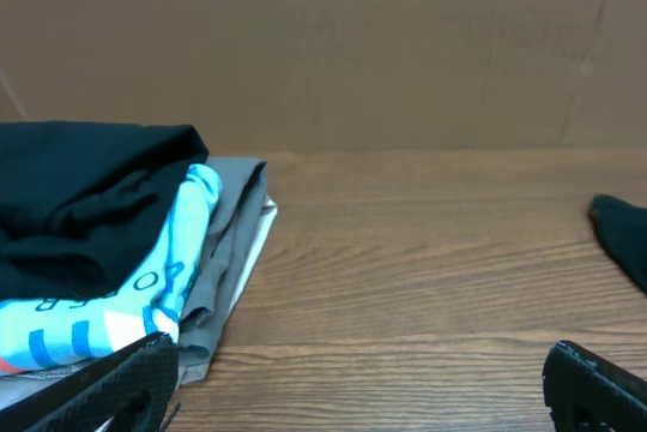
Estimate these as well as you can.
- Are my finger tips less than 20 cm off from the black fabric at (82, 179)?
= no
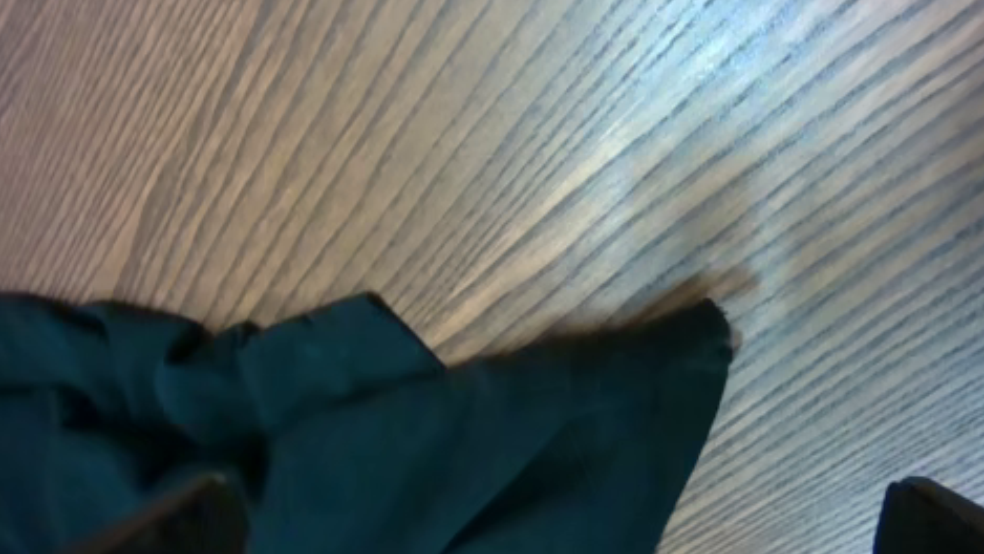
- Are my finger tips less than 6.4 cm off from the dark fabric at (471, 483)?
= no
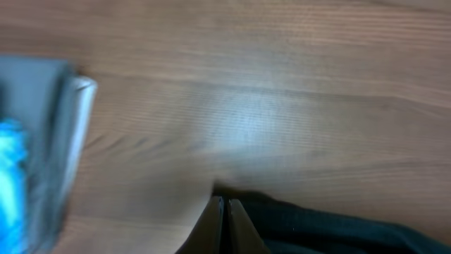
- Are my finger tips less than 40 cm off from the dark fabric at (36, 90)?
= yes
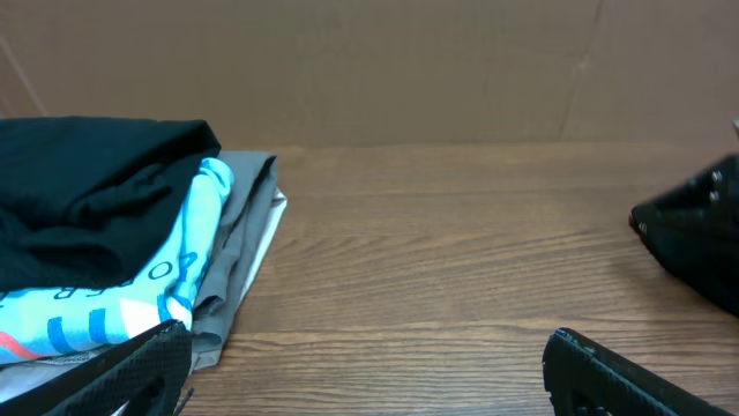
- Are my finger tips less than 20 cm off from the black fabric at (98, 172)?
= no
